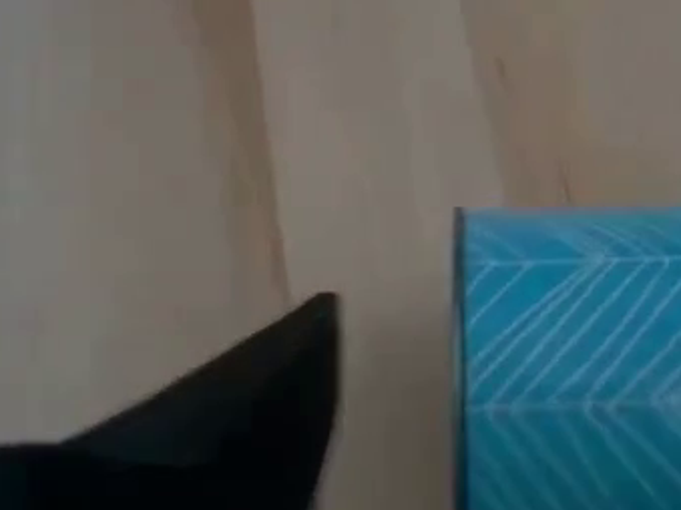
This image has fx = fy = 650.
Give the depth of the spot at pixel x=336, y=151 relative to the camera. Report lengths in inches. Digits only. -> 5.7
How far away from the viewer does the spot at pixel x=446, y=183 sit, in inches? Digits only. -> 5.4
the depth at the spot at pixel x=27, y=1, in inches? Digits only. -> 6.7
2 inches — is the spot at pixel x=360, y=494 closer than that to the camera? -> No.
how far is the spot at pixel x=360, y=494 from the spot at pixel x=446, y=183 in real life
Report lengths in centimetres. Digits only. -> 6.6
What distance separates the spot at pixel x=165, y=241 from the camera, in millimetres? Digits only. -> 151
